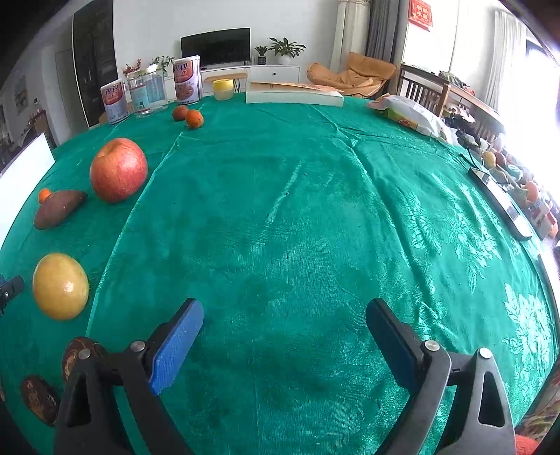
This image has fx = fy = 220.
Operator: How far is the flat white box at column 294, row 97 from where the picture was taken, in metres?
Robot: Close to 0.373 metres.
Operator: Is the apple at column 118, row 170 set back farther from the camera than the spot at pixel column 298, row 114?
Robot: No
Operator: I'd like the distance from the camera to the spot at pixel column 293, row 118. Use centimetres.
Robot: I'd estimate 31.6 centimetres.
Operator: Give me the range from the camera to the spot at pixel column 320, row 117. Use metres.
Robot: That's 0.327 metres.
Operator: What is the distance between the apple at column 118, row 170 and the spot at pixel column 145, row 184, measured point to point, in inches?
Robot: About 1.8 inches, straight-line.
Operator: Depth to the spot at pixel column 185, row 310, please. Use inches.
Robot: I'd say 3.7 inches.
